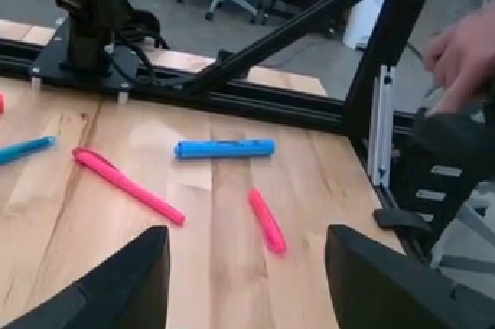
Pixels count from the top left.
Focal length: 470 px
Input: To approach the pink marker at x=87, y=158, should a gripper at the image's centre head right or left in the picture?
Output: left
Input: If the robot shifts sideways to the camera's left, does it go toward or away from the pink marker at x=87, y=158?
Output: toward
